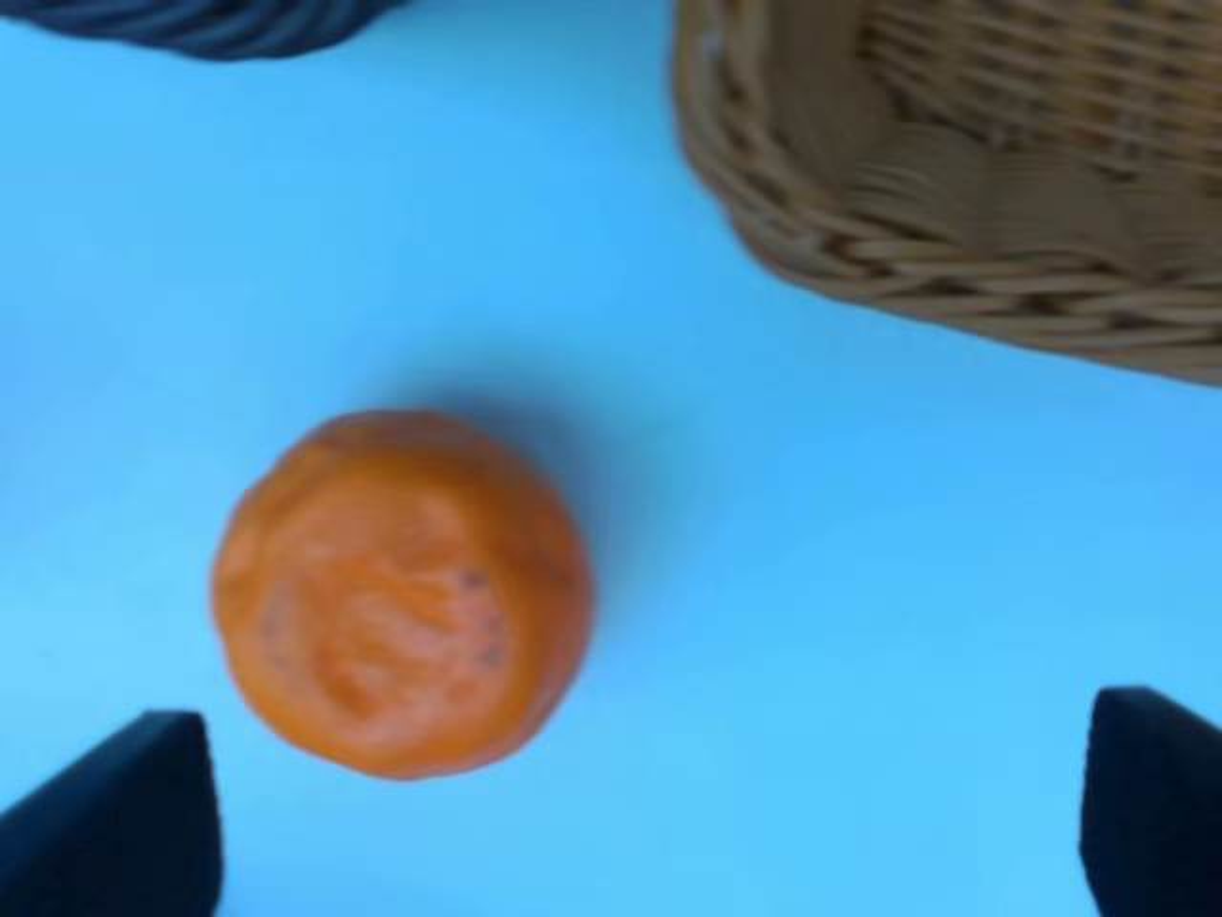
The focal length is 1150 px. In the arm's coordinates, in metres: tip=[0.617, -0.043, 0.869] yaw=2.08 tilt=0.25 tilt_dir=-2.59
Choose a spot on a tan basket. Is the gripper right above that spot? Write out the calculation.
Tan basket: pixel (1003, 115)
Spot straight below the gripper: (634, 512)
Error right in the picture ≈ 0.075 m
Error up in the picture ≈ 0.084 m
Picture right, in the arm's axes = (cos(yaw), sin(yaw)) = (cos(2.08), sin(2.08)) = (-0.487, 0.873)
Picture up, in the arm's axes = (-sin(yaw), cos(yaw)) = (-0.873, -0.487)
Move = error right × picture right + error up × picture up = 0.075 × (-0.487, 0.873) + 0.084 × (-0.873, -0.487) = (-0.110, 0.025) m
New position = tip + move = (0.617, -0.043) + (-0.110, 0.025) = (0.507, -0.018) m
Distance to move = √((-0.110)² + 0.025²) = 0.113 m
Lined up (within 0.02 m)? 0.113 ≥ 0.02, so no
